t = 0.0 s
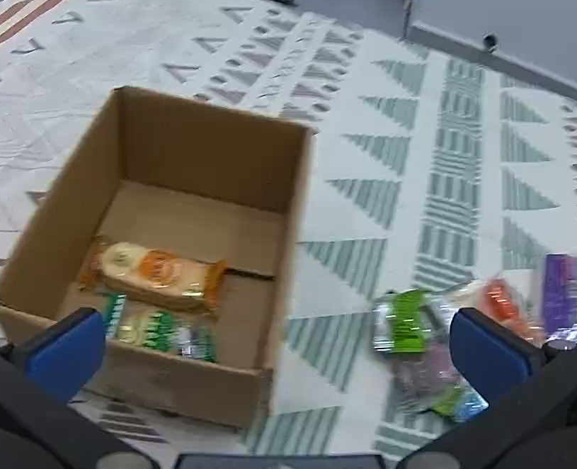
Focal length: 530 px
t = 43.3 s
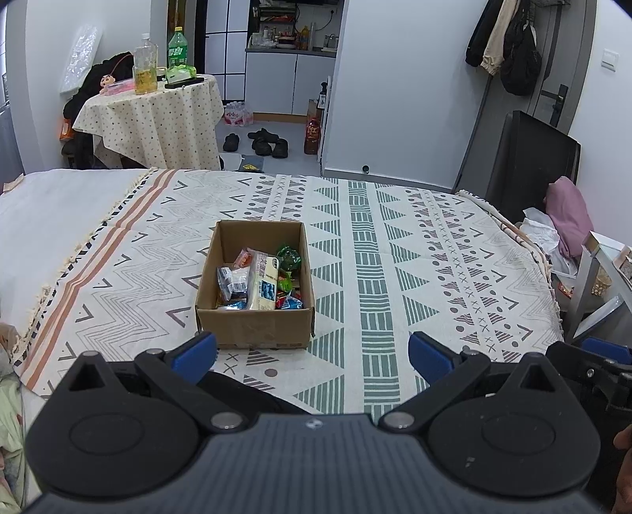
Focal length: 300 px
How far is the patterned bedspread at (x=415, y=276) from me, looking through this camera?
22.7 inches
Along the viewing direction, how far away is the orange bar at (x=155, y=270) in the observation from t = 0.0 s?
13.9 inches
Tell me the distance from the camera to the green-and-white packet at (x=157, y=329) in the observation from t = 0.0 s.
12.6 inches
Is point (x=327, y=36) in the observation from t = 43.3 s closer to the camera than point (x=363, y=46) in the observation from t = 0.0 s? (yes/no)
no
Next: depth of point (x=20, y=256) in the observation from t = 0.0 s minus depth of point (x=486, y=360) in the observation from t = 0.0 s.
6.0 inches
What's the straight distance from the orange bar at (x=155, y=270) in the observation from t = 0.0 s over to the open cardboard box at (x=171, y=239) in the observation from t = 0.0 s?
2.0 inches
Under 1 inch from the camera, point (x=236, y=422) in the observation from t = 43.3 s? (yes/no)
no
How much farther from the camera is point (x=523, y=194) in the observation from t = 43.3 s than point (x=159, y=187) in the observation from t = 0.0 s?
13.8 inches
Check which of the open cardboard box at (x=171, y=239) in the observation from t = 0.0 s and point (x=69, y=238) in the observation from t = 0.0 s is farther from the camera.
the open cardboard box at (x=171, y=239) in the observation from t = 0.0 s
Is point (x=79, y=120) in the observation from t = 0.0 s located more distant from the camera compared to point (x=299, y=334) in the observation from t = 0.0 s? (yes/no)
yes
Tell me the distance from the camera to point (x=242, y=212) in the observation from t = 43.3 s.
27.6 inches
